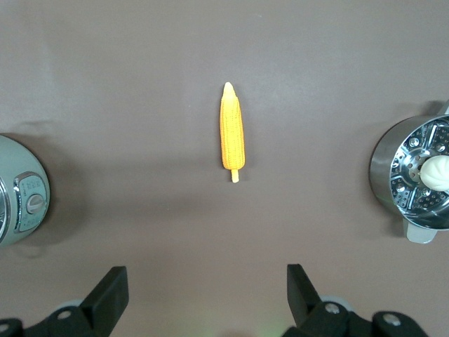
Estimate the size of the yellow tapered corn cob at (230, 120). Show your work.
Real size ≈ 20.9 cm
Edges: (228, 82), (234, 181)
Size in pixels = sqrt((234 - 228)^2 + (181 - 82)^2) = 99 px
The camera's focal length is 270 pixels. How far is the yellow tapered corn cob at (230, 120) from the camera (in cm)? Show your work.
Depth = focal length * real size / size in pixels = 270 * 20.9 / 99 = 57.0 cm
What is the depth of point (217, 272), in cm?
65.5
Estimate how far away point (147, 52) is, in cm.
56.7
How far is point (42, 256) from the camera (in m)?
0.65
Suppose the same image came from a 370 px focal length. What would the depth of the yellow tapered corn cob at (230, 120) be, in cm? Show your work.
Depth = focal length * real size / size in pixels = 370 * 20.9 / 99 = 78.1 cm
